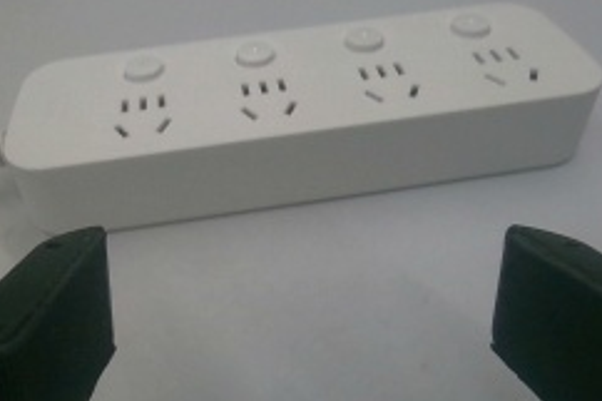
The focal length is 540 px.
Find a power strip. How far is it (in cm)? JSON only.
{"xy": [197, 130], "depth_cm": 17.4}
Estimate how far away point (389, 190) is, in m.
0.196
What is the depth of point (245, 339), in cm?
15.8
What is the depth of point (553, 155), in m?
0.193
